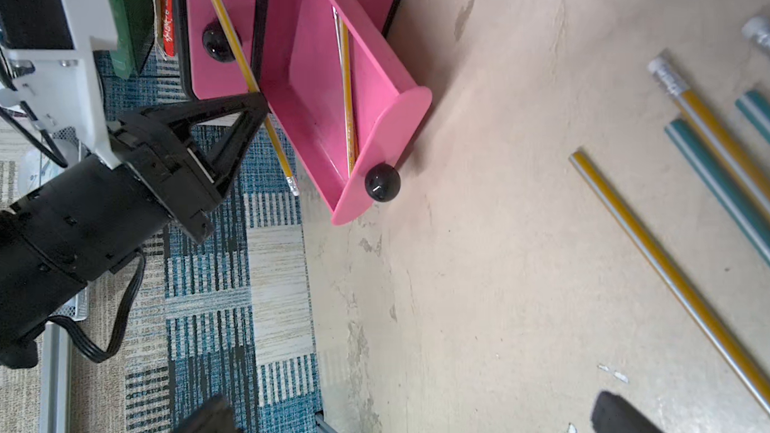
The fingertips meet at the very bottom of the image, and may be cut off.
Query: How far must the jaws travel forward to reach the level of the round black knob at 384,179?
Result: 22.6 centimetres.
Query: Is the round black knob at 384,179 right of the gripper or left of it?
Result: Left.
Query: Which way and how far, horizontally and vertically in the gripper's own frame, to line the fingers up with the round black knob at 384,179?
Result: 2.6 centimetres left, then 3.4 centimetres down.
